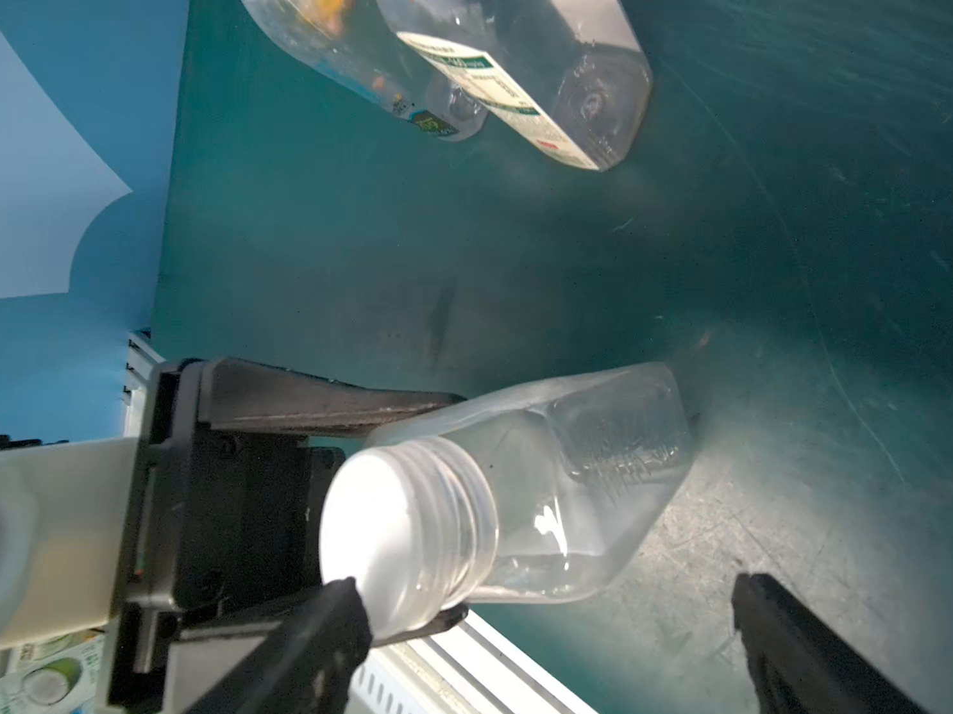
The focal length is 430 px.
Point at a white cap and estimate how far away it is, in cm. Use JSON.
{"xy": [410, 519], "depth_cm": 9.2}
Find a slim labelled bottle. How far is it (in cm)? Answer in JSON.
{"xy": [440, 489], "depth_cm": 9.9}
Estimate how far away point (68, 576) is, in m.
0.122
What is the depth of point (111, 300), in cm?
53.9
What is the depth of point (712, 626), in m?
0.223
